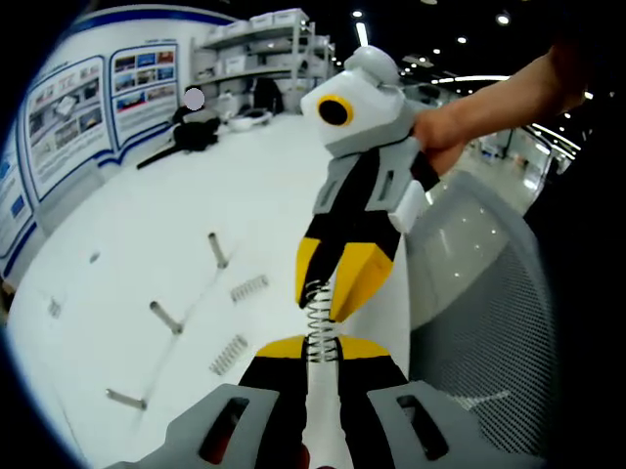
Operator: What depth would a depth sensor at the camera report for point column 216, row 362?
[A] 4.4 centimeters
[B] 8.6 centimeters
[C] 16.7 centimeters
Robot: [C]
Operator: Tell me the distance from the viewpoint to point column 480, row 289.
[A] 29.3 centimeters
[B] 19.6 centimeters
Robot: [B]
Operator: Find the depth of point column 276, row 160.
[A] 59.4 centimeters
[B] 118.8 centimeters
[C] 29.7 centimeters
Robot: [A]
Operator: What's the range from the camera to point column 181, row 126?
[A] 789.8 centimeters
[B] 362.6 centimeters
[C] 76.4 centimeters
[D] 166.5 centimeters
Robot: [C]
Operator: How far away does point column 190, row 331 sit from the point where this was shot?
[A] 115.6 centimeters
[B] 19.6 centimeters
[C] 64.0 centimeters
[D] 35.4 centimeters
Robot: [B]
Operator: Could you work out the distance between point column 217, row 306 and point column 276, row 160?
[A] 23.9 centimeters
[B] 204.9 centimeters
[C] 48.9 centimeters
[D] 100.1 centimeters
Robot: [C]
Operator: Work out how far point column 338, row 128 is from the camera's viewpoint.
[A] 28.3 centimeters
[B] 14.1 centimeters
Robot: [B]
